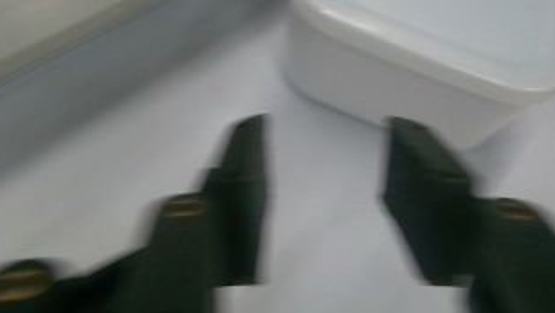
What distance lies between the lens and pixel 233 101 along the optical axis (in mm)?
203

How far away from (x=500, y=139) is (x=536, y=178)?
0.028 metres

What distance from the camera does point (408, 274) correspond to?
0.172m

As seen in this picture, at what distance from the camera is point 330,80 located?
0.604 feet

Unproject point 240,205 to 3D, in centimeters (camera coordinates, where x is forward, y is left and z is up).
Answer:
(8.3, 0.8, -1.0)

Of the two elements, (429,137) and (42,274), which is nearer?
(42,274)

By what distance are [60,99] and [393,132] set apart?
163 millimetres

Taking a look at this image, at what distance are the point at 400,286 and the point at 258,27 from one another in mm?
158

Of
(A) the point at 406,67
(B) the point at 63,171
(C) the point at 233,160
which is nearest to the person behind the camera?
(C) the point at 233,160

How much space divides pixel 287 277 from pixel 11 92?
15.5cm

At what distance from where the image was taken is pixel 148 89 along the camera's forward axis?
0.656 feet

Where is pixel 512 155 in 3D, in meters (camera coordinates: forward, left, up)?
(0.207, -0.130, 0.001)

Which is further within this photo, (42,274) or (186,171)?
(186,171)

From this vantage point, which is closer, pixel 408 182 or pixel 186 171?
pixel 408 182

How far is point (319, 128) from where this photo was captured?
0.662 feet

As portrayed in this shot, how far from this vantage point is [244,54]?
0.217m

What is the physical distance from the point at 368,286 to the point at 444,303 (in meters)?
0.035

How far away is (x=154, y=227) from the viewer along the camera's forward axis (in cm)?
7.4

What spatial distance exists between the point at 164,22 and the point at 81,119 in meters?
0.071

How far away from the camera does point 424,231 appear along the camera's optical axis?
0.282ft

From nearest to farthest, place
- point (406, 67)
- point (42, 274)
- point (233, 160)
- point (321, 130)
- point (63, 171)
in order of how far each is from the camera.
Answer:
point (42, 274) < point (233, 160) < point (406, 67) < point (63, 171) < point (321, 130)

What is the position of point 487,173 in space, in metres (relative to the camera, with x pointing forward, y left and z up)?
(0.201, -0.112, -0.009)

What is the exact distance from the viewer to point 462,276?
0.077m
